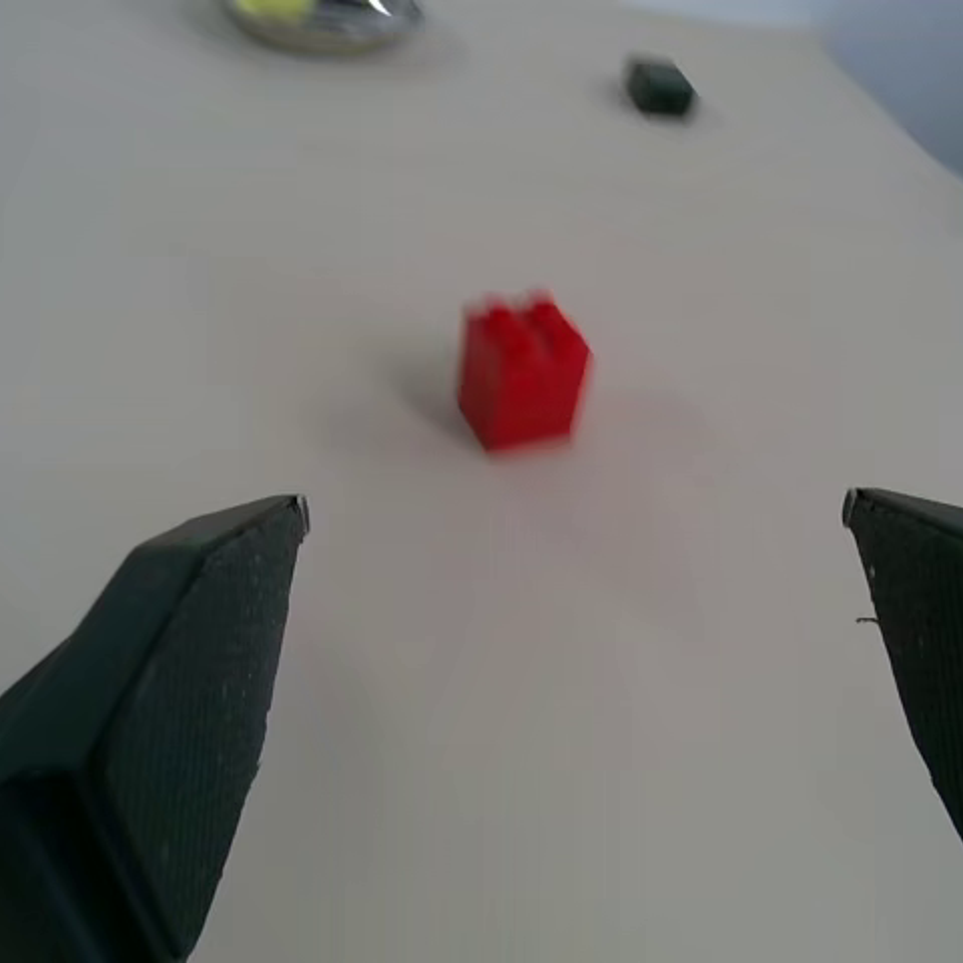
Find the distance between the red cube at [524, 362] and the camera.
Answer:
22.9 centimetres
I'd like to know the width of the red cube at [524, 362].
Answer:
4.1 centimetres
